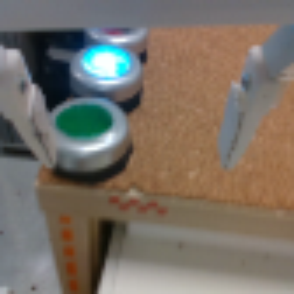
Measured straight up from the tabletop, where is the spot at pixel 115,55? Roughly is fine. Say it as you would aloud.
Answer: forty-two millimetres
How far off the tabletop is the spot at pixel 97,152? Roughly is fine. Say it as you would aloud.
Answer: thirty-two millimetres
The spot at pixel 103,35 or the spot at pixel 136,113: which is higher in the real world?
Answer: the spot at pixel 103,35
